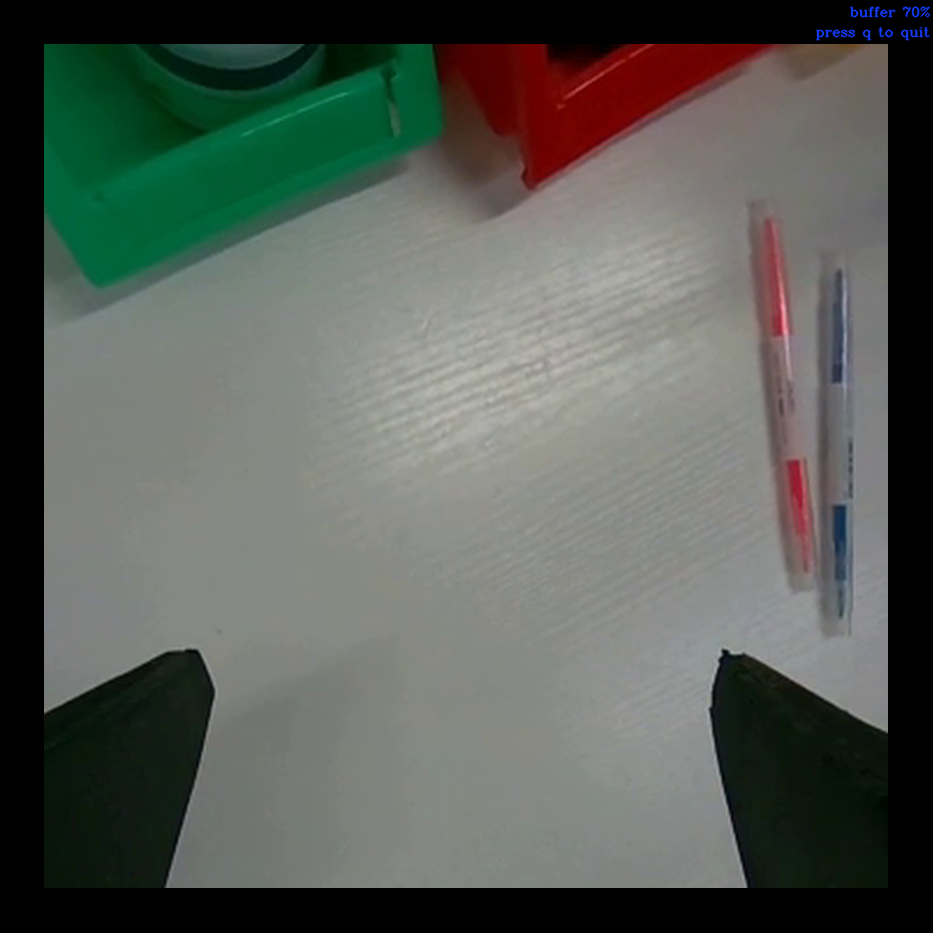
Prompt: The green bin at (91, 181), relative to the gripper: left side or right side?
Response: I'm going with left.

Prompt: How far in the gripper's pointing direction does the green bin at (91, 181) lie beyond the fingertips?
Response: 0.160 m ahead.

